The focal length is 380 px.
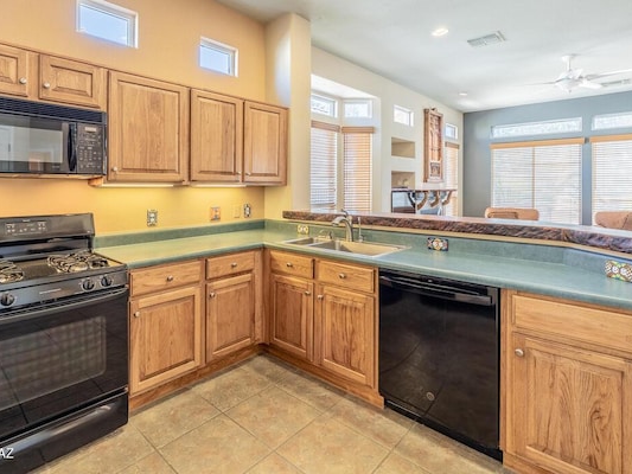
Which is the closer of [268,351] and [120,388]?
[120,388]

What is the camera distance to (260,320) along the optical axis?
10.3ft

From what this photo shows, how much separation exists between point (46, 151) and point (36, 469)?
1.69 meters

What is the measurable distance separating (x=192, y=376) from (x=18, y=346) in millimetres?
1198

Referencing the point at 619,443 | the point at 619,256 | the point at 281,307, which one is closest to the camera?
the point at 619,443

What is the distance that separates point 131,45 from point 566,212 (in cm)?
797

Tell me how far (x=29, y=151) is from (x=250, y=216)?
206cm

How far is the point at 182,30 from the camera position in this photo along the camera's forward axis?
3.13m

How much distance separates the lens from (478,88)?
6.73 meters

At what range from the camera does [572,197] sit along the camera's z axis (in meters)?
7.65

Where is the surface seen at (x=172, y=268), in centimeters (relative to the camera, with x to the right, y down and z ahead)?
(-95, 21, 248)

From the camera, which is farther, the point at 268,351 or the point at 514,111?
the point at 514,111

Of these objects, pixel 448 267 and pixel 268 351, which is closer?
pixel 448 267

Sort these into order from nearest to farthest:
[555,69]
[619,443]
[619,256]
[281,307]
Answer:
1. [619,443]
2. [619,256]
3. [281,307]
4. [555,69]

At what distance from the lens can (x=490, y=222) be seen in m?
2.59

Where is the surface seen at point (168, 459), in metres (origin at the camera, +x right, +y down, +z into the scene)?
(-0.77, 1.16, 1.97)

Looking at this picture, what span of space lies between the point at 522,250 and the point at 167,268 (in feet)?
7.32

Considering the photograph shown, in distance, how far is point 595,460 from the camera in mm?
1723

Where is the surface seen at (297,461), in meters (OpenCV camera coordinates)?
(-0.10, 1.17, 1.99)

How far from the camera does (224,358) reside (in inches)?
117

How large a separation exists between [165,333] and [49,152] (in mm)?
1293

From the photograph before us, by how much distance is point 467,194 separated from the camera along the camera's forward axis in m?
8.85

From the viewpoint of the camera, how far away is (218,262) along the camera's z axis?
2.77m
